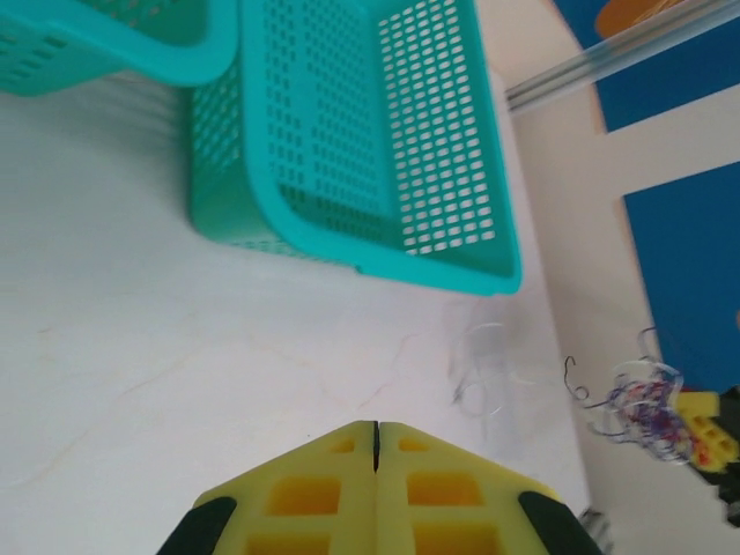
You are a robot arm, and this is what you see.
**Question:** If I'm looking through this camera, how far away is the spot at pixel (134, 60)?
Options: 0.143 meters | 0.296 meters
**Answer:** 0.143 meters

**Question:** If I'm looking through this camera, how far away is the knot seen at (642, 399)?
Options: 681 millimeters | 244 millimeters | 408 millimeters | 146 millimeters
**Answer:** 408 millimeters

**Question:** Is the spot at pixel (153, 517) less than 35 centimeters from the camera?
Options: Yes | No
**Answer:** Yes

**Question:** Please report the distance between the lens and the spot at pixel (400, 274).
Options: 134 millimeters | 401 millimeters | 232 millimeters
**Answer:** 232 millimeters

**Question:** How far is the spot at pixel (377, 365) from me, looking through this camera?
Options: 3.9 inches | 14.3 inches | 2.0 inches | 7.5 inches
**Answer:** 14.3 inches

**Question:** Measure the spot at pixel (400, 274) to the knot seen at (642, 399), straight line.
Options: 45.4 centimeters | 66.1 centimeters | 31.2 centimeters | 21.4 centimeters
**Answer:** 31.2 centimeters

